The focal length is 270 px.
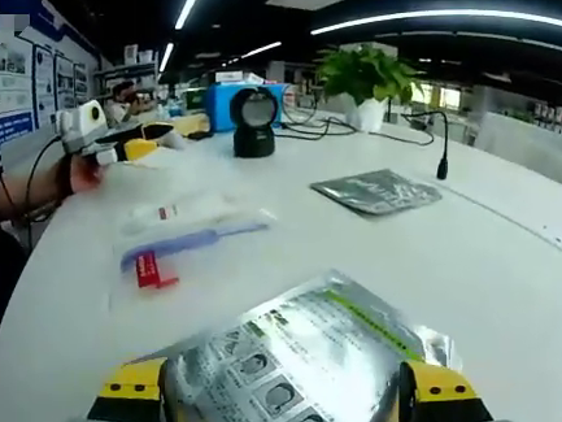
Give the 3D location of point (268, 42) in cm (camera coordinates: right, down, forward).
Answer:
(-34.0, -377.2, 531.0)

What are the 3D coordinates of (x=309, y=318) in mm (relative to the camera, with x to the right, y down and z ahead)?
(16, 63, 152)

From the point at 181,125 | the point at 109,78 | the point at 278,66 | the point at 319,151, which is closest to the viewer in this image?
the point at 319,151

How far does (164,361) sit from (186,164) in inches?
17.90

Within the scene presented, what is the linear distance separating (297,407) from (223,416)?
34 mm

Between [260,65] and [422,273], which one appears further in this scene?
[260,65]

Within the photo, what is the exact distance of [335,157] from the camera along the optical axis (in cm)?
51.8

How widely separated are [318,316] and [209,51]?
7.030 meters

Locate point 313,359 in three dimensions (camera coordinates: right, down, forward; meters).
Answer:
(0.016, 0.075, 0.125)

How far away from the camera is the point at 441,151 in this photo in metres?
0.655

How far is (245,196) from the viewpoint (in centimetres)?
33.4

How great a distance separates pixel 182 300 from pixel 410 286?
0.161 m

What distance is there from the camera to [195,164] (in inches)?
19.63

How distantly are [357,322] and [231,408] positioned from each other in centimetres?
8.6

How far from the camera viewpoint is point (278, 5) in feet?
12.168

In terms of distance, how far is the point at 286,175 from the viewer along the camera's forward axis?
410 millimetres

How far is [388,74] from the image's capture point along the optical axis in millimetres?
744

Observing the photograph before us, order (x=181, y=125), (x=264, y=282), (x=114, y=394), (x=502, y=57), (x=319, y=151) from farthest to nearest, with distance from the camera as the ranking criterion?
(x=502, y=57) > (x=181, y=125) > (x=319, y=151) > (x=264, y=282) > (x=114, y=394)

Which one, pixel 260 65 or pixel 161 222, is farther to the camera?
pixel 260 65

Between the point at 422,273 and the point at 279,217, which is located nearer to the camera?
the point at 422,273

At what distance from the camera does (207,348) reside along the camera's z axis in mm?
130

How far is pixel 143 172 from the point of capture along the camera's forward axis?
48.0 centimetres

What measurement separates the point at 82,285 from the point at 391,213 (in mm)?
313
